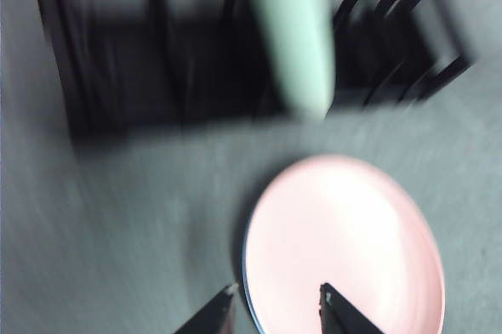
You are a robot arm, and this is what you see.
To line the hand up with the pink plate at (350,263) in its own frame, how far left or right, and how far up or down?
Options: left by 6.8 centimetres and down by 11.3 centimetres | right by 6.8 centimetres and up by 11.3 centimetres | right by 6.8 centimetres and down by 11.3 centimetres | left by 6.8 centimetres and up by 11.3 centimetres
right by 6.8 centimetres and down by 11.3 centimetres
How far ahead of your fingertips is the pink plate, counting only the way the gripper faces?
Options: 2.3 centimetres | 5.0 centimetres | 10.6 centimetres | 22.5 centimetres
22.5 centimetres
